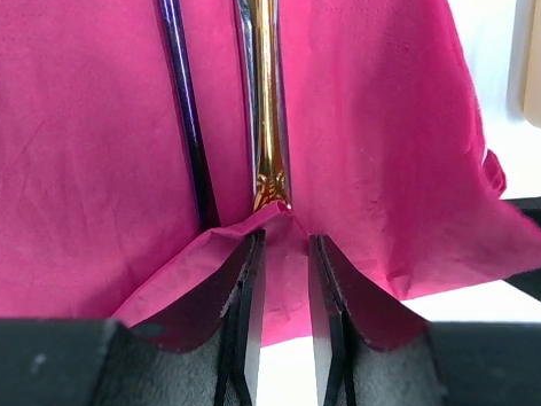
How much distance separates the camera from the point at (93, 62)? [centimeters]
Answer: 11.6
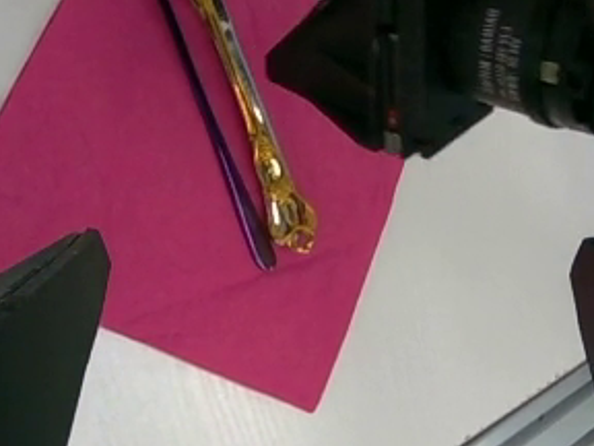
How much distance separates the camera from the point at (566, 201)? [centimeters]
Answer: 53.2
